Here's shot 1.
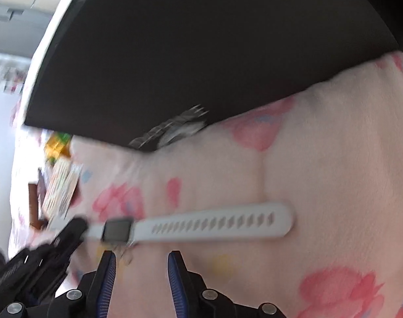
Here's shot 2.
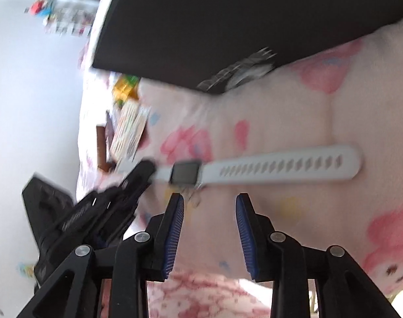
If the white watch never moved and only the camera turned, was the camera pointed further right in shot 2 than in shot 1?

no

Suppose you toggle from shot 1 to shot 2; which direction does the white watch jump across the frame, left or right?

right

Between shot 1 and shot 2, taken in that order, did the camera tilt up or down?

down

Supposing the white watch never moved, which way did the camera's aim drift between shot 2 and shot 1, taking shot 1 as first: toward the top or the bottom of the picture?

the bottom

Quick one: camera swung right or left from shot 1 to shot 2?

left

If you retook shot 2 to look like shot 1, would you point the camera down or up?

up

